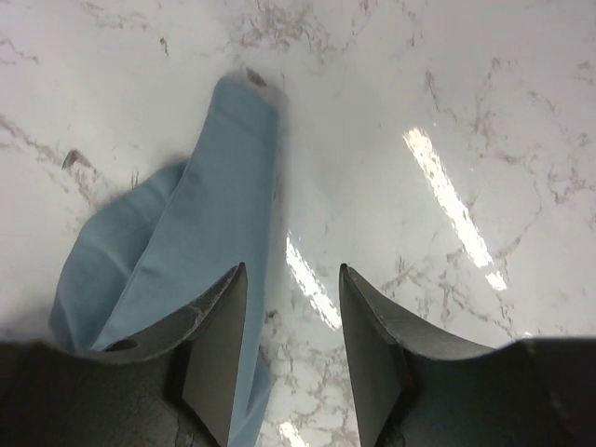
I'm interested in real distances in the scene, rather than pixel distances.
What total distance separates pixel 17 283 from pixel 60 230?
0.069 m

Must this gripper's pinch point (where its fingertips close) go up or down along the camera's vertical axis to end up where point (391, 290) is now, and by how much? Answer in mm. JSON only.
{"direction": "down", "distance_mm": 20}

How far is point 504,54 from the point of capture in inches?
6.89

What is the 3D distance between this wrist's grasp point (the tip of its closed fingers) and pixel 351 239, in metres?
0.079

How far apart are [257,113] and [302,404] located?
206mm

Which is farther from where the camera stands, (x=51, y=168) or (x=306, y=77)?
(x=51, y=168)

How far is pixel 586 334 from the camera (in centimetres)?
21.1

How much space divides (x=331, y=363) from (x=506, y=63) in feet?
0.672

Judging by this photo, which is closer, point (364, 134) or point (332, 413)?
point (364, 134)

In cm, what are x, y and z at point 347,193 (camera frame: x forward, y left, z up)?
(21.0, -3.0, 1.8)

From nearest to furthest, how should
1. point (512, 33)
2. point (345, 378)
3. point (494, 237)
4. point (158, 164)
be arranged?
point (512, 33) < point (494, 237) < point (158, 164) < point (345, 378)

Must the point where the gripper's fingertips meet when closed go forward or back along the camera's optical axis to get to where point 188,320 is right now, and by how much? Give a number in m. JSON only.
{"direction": "back", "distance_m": 0.059}

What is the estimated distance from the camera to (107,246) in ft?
0.770

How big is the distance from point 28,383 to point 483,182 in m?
0.209

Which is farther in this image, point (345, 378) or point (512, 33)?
point (345, 378)

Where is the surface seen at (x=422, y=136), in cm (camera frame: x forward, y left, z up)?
(19.3, -6.7, 4.7)

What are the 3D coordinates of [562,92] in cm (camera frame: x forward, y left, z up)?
(17.6, -13.0, 6.4)

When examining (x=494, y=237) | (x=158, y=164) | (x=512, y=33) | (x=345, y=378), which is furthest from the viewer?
(x=345, y=378)

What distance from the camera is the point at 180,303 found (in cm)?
23.1

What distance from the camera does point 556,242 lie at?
19.8 centimetres

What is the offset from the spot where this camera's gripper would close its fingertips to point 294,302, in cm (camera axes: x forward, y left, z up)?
(9.0, -0.1, -3.0)

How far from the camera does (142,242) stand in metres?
0.232

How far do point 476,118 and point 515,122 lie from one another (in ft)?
0.063

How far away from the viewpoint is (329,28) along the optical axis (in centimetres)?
18.5

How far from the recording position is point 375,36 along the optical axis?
0.183 metres

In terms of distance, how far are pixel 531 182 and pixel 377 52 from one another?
0.348 ft

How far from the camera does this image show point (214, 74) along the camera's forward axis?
20.3cm
